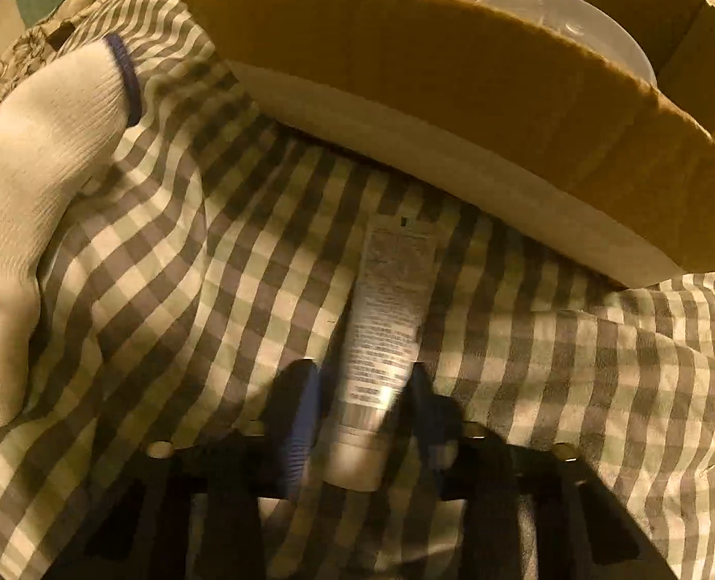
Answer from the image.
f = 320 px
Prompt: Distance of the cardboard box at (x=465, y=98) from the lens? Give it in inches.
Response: 2.5 in.

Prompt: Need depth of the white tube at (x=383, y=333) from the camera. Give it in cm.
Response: 11.4 cm.

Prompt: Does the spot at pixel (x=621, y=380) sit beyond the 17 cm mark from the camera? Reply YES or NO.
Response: NO.

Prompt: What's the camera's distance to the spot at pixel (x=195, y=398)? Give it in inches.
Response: 4.1 in.

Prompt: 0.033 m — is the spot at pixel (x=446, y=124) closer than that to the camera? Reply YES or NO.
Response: NO.

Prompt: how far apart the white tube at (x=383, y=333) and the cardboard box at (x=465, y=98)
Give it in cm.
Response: 8.2 cm.

